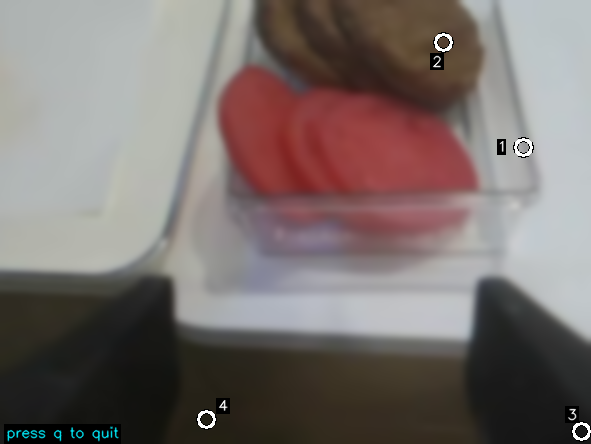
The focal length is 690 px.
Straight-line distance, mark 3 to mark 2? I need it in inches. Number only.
12.5
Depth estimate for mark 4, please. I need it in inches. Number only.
45.3
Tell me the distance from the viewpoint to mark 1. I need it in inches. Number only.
12.0
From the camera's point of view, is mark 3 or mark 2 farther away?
mark 2
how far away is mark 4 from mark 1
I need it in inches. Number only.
37.4
